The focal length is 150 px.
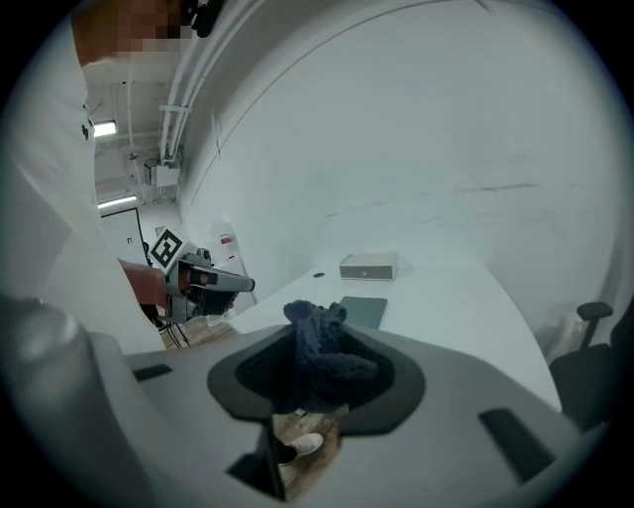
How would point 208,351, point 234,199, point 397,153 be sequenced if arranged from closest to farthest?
point 208,351 < point 397,153 < point 234,199

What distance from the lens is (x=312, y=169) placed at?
0.703 meters

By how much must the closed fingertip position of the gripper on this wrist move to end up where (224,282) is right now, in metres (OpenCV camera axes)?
(-0.142, -0.007, 0.108)

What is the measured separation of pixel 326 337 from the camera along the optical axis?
0.095 meters

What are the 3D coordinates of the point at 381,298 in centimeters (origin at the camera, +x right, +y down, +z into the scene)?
(20.7, 14.3, 44.7)

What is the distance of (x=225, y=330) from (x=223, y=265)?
2.816 feet

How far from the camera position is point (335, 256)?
0.806m

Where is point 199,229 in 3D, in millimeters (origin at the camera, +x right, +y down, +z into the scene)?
(-2140, -436, 2283)

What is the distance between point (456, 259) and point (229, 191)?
5.681ft

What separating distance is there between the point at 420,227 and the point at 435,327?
1.279 ft

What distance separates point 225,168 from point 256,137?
0.588 metres

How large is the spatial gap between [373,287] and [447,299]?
250 mm

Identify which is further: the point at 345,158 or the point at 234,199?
the point at 234,199

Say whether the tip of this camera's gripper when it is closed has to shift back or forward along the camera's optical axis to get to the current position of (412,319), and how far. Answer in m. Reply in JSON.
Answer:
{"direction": "forward", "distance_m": 0.204}

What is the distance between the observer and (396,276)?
55.3cm

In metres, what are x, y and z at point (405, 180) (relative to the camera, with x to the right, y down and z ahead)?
(0.335, -0.280, 0.486)

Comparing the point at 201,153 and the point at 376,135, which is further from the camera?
the point at 201,153

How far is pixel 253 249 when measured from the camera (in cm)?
130.6

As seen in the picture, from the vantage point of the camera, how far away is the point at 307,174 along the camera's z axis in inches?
28.72

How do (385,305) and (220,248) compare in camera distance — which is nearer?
(385,305)

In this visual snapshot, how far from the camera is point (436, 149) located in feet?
1.237

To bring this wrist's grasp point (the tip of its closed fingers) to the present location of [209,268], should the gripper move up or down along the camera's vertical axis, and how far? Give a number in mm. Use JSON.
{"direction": "up", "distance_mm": 28}

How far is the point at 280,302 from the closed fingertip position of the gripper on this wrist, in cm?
51.2

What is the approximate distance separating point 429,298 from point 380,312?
0.512ft

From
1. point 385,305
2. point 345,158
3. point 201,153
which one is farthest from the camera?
point 201,153

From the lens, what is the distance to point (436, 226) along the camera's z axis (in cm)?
46.9

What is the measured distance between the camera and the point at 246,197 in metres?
1.131
